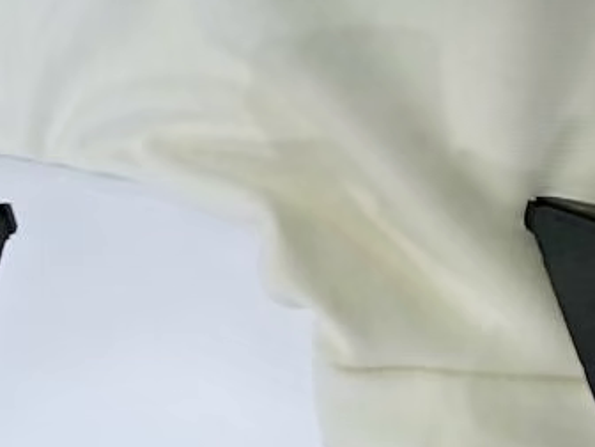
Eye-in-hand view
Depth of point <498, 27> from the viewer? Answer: 3.8 inches
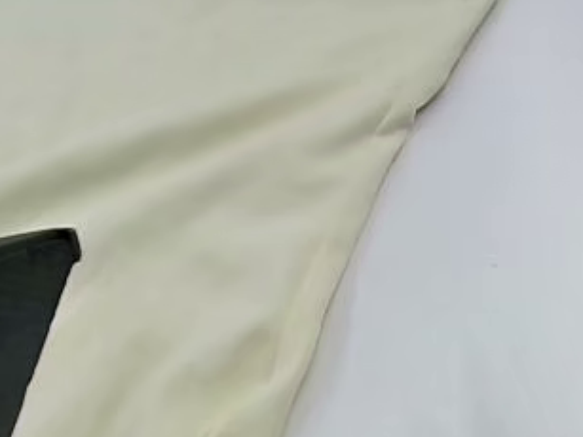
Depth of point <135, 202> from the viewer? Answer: 9.2 inches
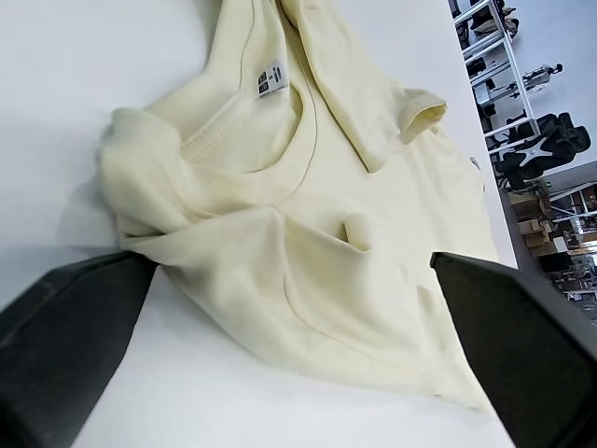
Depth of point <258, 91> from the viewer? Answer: 5.3 inches
